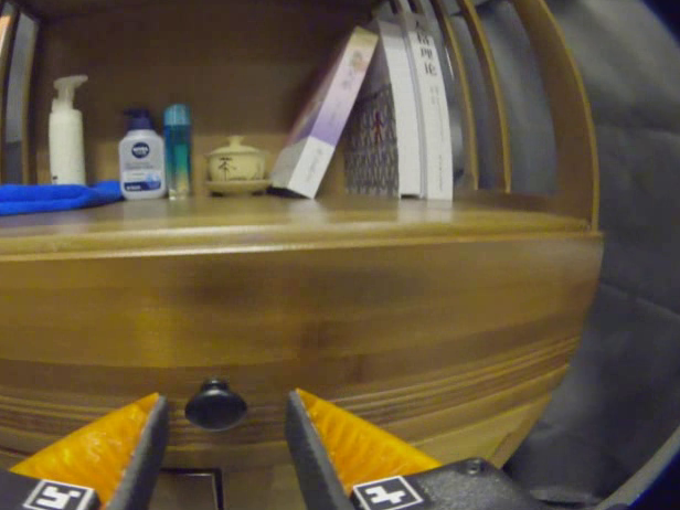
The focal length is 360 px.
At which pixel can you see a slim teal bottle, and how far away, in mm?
[177,147], 419 mm

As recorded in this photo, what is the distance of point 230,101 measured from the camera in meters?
0.463

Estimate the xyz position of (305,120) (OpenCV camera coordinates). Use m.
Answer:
(-0.033, -0.188, 0.417)

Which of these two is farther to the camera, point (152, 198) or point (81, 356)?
point (152, 198)

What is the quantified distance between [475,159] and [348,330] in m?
0.292

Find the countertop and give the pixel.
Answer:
(212, 224)

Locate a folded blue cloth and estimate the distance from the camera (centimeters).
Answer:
(46, 198), 28.0 centimeters

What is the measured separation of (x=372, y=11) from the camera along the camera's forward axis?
1.573 ft

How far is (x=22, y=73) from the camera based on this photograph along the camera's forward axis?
1.027 feet

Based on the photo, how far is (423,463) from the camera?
0.092m

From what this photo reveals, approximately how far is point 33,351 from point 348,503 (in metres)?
0.161

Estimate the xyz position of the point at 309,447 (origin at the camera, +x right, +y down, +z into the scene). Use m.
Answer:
(-0.005, 0.072, 0.103)

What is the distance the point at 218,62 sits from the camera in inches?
17.43

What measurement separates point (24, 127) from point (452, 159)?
0.576 meters

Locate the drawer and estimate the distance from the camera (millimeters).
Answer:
(212, 323), 148 millimeters

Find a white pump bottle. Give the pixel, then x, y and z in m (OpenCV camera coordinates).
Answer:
(66,131), at (-0.315, -0.182, 0.322)

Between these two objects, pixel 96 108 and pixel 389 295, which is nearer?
pixel 389 295

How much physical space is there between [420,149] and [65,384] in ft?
1.332

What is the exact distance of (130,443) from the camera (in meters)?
0.088

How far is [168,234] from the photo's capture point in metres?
0.142

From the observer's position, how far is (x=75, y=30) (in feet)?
1.126

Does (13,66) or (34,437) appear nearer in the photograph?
(34,437)

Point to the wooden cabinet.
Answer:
(576,135)
